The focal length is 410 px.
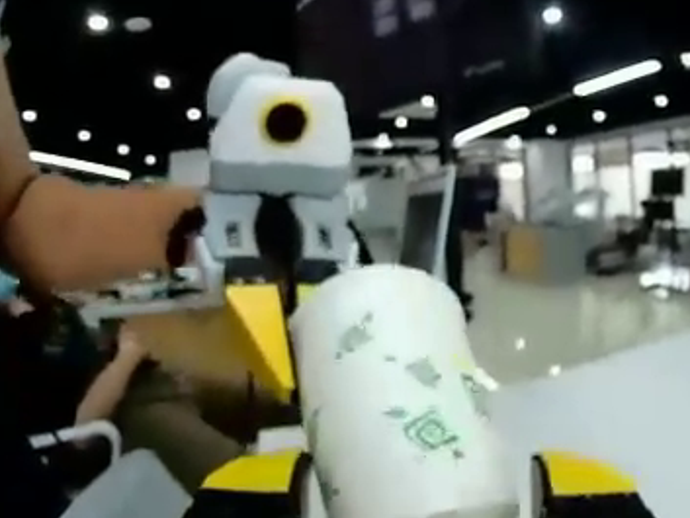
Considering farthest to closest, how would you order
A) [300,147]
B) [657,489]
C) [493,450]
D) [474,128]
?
[474,128] → [657,489] → [300,147] → [493,450]

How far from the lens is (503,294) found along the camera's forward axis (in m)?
4.78

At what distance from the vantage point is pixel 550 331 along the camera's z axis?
332.6cm

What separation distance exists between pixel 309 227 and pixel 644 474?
48.9cm

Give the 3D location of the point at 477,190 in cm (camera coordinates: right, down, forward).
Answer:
(196.7, -104.1, 593.0)

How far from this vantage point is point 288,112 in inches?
7.99

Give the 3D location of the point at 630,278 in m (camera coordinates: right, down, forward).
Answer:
(3.807, 0.239, 4.626)

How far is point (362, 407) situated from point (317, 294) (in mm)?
48

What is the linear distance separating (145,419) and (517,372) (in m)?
2.48

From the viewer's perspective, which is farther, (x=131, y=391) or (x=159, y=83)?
(x=159, y=83)

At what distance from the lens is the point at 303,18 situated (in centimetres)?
89.0

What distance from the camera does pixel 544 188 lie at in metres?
5.41

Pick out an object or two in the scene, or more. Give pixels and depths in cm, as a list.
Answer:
- white paper cup (399, 415): 10.0 cm

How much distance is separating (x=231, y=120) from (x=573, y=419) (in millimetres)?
608

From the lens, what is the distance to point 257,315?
6.03 inches

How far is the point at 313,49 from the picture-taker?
0.89 meters

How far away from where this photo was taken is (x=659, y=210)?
12.564 ft

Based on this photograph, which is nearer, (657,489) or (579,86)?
(657,489)
